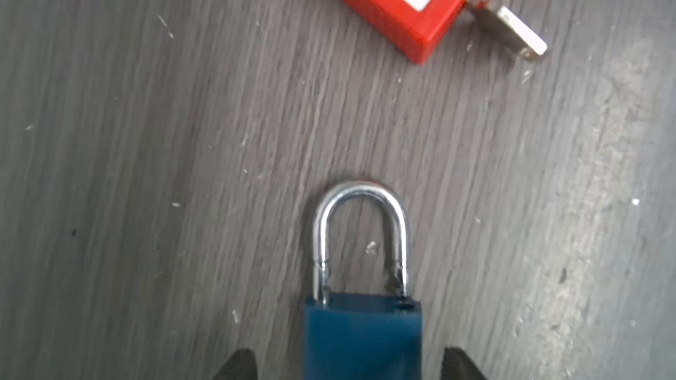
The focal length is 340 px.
[request] What translation, in inches, carries the fingertip point onto the steel shackle? Express it along the camera axes: x right, y down, z forward.
[reply] (0.2, -1.9, 0.7)
[request] In the camera's frame, with x right, y down, z forward, what is the (x, y, z) position of the blue padlock in inches?
[reply] (0.2, 1.7, 4.0)
